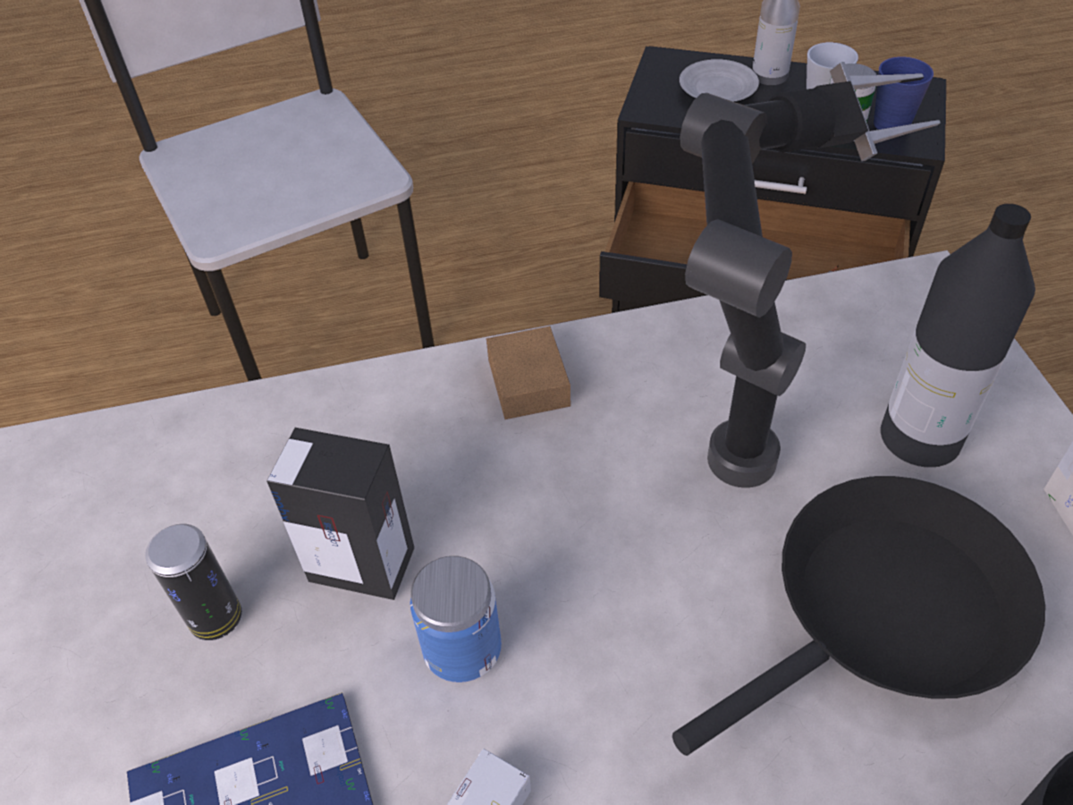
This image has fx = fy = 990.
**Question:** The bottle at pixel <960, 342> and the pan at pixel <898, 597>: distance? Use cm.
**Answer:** 25.5 centimetres

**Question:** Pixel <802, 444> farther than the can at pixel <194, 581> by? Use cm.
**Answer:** 21.0 centimetres

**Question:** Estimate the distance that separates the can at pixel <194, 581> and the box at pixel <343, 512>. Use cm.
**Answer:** 15.0 centimetres

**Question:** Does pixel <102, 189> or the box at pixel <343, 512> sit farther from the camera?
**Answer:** pixel <102, 189>

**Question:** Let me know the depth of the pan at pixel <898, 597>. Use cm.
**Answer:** 96.7 centimetres

